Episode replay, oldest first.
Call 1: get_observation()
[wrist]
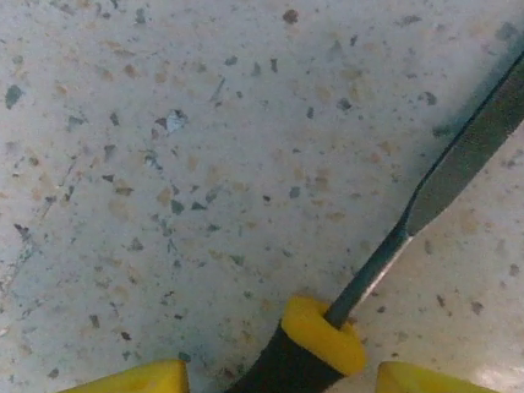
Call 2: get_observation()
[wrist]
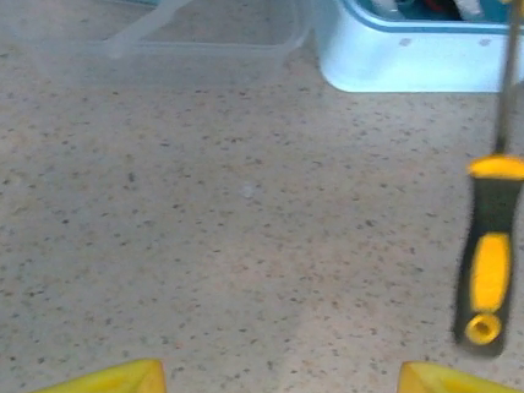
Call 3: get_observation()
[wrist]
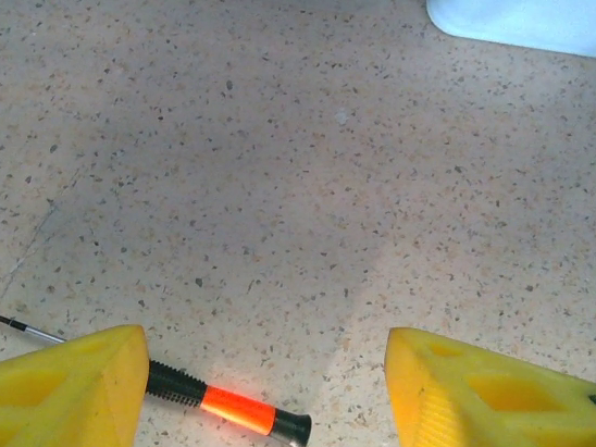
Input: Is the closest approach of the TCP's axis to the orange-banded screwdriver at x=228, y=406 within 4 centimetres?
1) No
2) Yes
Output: 1
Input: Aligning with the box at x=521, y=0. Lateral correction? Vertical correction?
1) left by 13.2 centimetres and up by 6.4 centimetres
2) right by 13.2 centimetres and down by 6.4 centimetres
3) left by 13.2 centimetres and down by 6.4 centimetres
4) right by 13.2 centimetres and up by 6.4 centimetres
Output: 4
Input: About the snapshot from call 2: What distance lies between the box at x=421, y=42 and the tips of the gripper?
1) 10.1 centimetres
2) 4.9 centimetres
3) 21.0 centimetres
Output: 3
